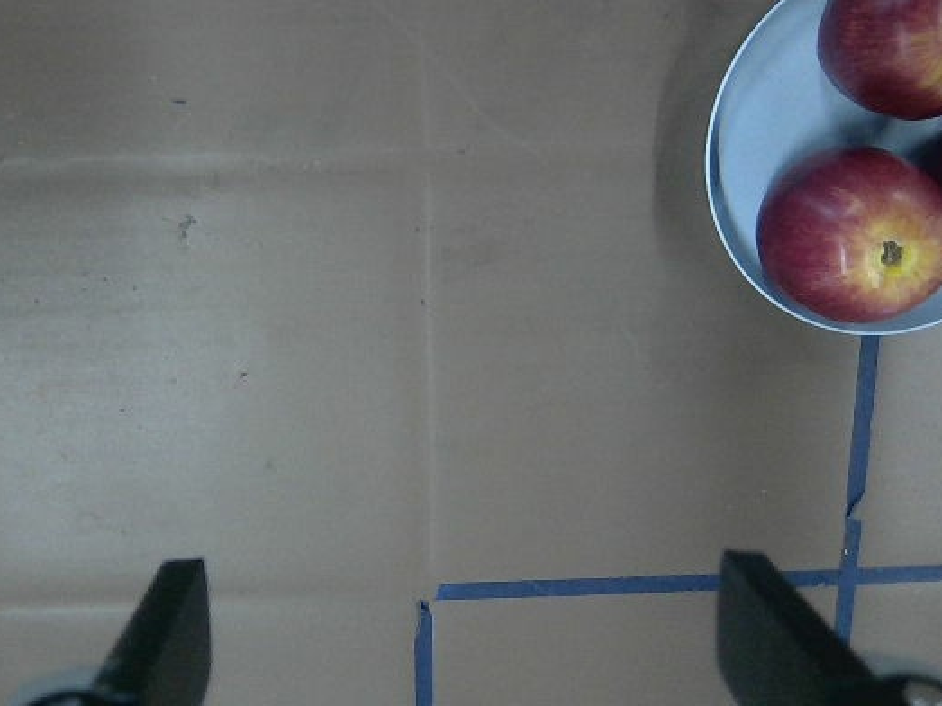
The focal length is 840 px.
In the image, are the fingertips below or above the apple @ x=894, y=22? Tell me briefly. The fingertips appear below the apple @ x=894, y=22 in the image.
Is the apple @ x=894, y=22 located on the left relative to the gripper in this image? No.
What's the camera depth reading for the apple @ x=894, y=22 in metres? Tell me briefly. Somewhere near 0.344 metres.
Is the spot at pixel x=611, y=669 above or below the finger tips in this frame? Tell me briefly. The spot at pixel x=611, y=669 appears below the finger tips in the frame.
